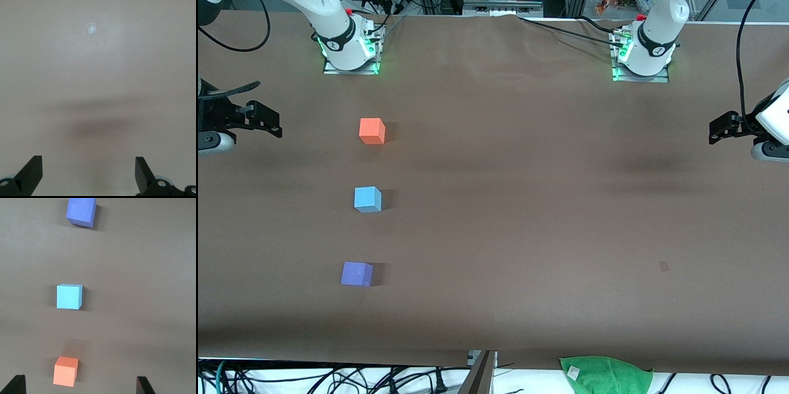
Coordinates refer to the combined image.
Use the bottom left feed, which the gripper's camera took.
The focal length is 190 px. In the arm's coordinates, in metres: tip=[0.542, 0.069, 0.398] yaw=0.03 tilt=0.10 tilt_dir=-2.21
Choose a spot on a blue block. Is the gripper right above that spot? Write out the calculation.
Blue block: pixel (69, 297)
Where the gripper would land: (98, 305)
Gap right in the picture ~ -0.076 m
Gap up in the picture ~ 0.032 m
Picture right, in the arm's axes = (cos(yaw), sin(yaw)) = (cos(0.03), sin(0.03)) = (1.000, 0.030)
Picture up, in the arm's axes = (-sin(yaw), cos(yaw)) = (-0.030, 1.000)
Move = gap right * picture right + gap up * picture up = -0.076 * (1.000, 0.030) + 0.032 * (-0.030, 1.000) = (-0.077, 0.030) m
Target = tip + move = (0.542, 0.069) + (-0.077, 0.030) = (0.465, 0.099) m
Length of the move = sqrt((-0.077)**2 + 0.030**2) = 0.083 m
Lined up (within 0.02 m)? 0.083 >= 0.02, so no
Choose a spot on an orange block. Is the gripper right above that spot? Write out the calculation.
Orange block: pixel (66, 371)
Where the gripper would land: (98, 305)
Gap right in the picture ~ -0.097 m
Gap up in the picture ~ -0.189 m
Picture right, in the arm's axes = (cos(yaw), sin(yaw)) = (cos(0.03), sin(0.03)) = (1.000, 0.030)
Picture up, in the arm's axes = (-sin(yaw), cos(yaw)) = (-0.030, 1.000)
Move = gap right * picture right + gap up * picture up = -0.097 * (1.000, 0.030) + (-0.189) * (-0.030, 1.000) = (-0.091, -0.192) m
Target = tip + move = (0.542, 0.069) + (-0.091, -0.192) = (0.451, -0.123) m
Length of the move = sqrt((-0.091)**2 + (-0.192)**2) = 0.212 m
Lined up (within 0.02 m)? 0.212 >= 0.02, so no
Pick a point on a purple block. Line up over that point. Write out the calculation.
Purple block: pixel (82, 209)
Where the gripper would land: (98, 305)
Gap right in the picture ~ -0.036 m
Gap up in the picture ~ 0.244 m
Picture right, in the arm's axes = (cos(yaw), sin(yaw)) = (cos(0.03), sin(0.03)) = (1.000, 0.030)
Picture up, in the arm's axes = (-sin(yaw), cos(yaw)) = (-0.030, 1.000)
Move = gap right * picture right + gap up * picture up = -0.036 * (1.000, 0.030) + 0.244 * (-0.030, 1.000) = (-0.043, 0.243) m
Target = tip + move = (0.542, 0.069) + (-0.043, 0.243) = (0.499, 0.312) m
Length of the move = sqrt((-0.043)**2 + 0.243**2) = 0.247 m
Lined up before moving (within 0.02 m)? 0.247 >= 0.02, so no
